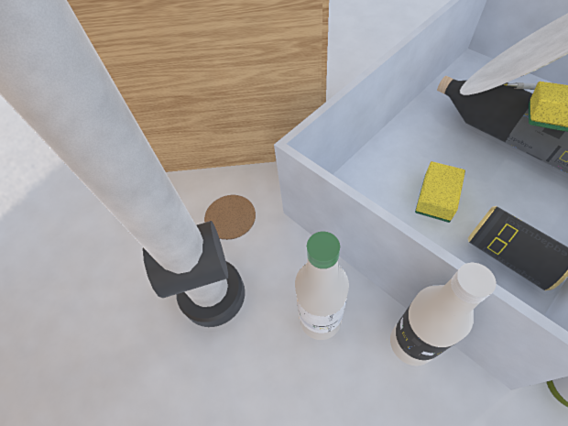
Give the depth of the coaster located at (231, 216) relative to the camera. [millimeters] Number only.
617
Give the depth of the bottle located at (322, 288) relative to the camera. [millimeters] Number only.
363
Give the depth of the sponge located at (441, 191) relative to the camera. [millimeters] Number only.
569
Give the depth of point (347, 303) relative to the camera. [millimeters] Number only.
526
Give the depth of the can located at (524, 248) relative to the camera. [millimeters] Number only.
485
Give the depth of point (565, 234) relative to the camera. [millimeters] Number only.
556
If you stretched a string from the can located at (524, 248) straight to the bottle located at (322, 288), how long would it be in millimeters? Number only.
313
